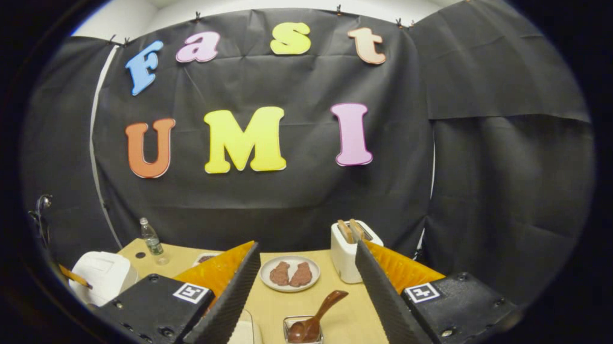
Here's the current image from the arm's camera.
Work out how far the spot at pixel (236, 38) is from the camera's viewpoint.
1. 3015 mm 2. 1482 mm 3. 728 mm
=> 3.
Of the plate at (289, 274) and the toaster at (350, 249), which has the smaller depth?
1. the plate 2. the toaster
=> 2.
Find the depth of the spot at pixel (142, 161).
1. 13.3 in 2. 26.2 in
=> 2.
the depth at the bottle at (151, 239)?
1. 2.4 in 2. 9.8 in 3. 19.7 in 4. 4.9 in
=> 3.
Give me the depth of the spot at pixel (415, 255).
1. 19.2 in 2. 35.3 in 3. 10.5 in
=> 2.
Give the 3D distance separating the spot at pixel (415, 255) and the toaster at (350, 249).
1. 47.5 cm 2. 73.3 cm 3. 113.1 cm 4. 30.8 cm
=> 2.
